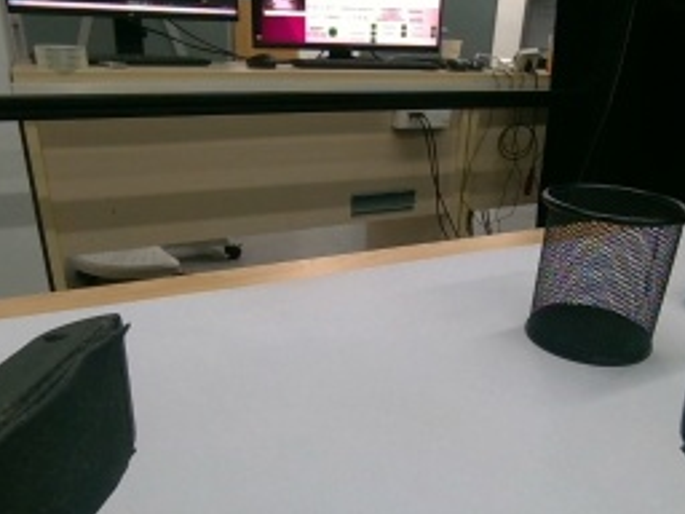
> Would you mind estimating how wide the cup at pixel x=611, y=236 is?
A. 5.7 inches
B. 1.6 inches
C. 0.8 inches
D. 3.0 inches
D
